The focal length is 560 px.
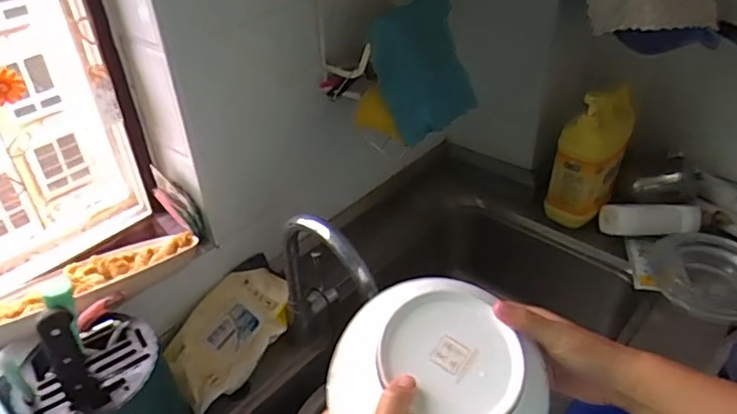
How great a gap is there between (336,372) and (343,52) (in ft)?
1.623

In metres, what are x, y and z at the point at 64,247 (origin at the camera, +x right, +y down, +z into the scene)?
(-0.447, 0.059, 0.801)

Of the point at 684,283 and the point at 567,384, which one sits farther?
the point at 684,283

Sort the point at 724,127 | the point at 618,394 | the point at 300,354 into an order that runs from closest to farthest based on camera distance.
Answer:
the point at 618,394
the point at 300,354
the point at 724,127

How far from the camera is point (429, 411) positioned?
0.444m

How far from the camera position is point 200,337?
2.586ft

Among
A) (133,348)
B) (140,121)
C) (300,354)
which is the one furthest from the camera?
(300,354)

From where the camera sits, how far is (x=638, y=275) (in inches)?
37.87

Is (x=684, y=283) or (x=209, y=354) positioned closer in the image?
(x=209, y=354)

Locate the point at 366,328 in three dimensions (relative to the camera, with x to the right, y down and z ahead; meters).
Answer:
(-0.003, 0.117, 0.540)

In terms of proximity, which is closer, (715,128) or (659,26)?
(659,26)

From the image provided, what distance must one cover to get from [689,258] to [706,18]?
397 millimetres

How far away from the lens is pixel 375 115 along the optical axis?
2.612 ft

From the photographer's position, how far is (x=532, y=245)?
1081mm

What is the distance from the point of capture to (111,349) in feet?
1.978

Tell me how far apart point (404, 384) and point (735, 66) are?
0.843 metres

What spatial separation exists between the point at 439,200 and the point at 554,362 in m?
0.670

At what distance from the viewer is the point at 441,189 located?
116.6 centimetres

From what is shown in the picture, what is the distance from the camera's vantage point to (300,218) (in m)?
0.690

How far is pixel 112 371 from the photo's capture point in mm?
585

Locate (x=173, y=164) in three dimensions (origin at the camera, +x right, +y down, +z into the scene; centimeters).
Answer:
(-27.4, -6.0, 77.2)

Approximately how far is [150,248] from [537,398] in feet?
1.776

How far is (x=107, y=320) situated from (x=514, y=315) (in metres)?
0.438
